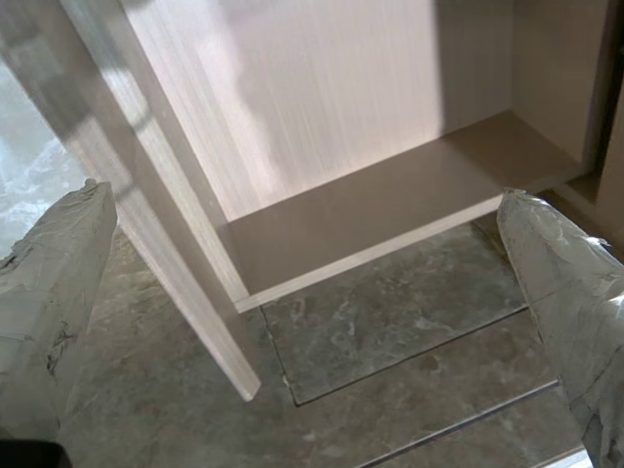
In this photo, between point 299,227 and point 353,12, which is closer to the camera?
point 353,12

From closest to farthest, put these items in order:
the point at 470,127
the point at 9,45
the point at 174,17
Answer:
the point at 9,45 < the point at 174,17 < the point at 470,127

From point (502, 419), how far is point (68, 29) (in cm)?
47.2

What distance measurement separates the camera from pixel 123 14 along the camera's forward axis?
0.390 meters

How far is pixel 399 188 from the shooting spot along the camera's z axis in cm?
53.9

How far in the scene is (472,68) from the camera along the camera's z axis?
0.535 meters

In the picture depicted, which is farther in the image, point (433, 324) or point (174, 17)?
point (433, 324)

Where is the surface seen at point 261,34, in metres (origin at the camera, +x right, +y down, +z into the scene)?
(-0.046, -0.180, 0.448)

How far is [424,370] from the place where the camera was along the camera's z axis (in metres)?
0.521

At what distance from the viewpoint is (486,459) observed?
45.1 centimetres

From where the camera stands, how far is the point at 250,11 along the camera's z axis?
1.417ft

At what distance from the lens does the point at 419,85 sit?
0.531 m

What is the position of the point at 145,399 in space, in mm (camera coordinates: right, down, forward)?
(-198, 197, 576)

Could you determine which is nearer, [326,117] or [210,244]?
[210,244]

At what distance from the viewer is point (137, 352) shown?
2.062 ft

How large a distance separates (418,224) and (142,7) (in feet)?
1.040

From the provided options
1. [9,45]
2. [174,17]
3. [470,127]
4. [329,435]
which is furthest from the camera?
[470,127]

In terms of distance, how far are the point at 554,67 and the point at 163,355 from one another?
53.2 centimetres

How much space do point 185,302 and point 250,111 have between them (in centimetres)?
22.1

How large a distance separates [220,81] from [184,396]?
352mm

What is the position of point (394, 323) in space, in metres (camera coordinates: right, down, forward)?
(0.092, 0.101, 0.568)

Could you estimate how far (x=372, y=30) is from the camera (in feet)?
1.566

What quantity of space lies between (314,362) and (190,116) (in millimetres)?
296
